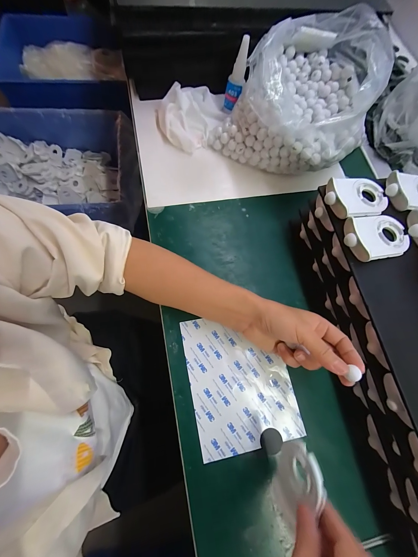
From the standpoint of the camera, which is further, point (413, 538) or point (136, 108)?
point (136, 108)

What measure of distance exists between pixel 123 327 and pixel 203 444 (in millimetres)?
310

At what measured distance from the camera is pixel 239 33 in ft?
1.351

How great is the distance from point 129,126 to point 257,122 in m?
0.646

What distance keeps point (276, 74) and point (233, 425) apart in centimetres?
49.6

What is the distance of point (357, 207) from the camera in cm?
30.5

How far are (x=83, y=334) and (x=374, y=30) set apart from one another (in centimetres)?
67.7

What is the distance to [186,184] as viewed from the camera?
0.473 meters

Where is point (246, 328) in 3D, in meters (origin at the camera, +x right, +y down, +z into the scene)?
(0.045, 0.063, 0.271)

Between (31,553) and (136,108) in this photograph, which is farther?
(136,108)

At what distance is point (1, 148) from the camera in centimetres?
78.4

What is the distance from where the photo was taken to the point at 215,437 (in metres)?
0.269

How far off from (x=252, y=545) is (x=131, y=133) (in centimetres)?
105.0

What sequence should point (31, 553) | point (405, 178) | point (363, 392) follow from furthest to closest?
point (405, 178)
point (363, 392)
point (31, 553)

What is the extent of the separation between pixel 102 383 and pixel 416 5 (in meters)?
1.148

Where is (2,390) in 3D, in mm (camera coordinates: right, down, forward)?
(-140, 77, 140)

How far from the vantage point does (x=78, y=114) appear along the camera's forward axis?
2.546 feet

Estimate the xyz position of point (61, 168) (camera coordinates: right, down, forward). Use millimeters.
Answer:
(-548, -402, 823)

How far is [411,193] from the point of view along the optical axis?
32.2cm

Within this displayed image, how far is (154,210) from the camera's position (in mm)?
372

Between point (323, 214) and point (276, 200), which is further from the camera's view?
point (276, 200)

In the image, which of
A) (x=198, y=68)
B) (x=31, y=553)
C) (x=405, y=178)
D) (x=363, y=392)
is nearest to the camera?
(x=31, y=553)

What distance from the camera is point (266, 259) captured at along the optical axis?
0.376 metres
